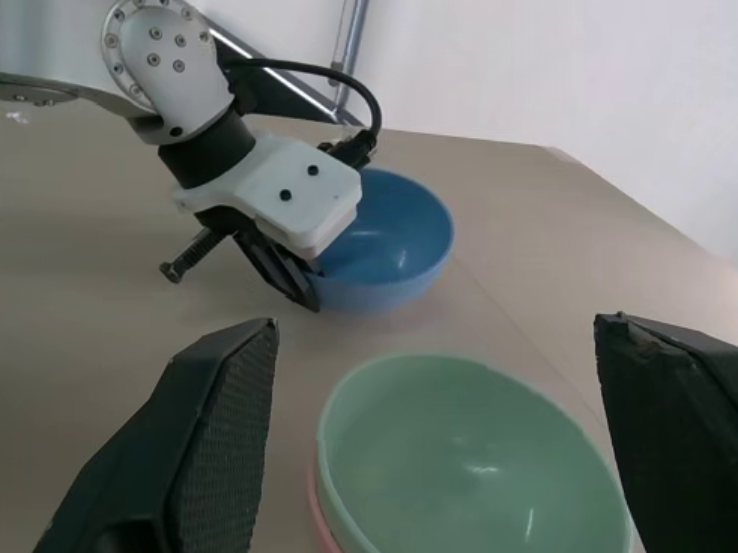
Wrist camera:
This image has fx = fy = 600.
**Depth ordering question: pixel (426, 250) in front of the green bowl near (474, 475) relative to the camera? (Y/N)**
N

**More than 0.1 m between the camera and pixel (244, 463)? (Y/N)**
N

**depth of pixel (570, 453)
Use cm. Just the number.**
28.4

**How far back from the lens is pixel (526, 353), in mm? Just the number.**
436

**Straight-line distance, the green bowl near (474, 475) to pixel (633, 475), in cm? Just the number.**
22.6

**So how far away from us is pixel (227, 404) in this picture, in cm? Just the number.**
7.5

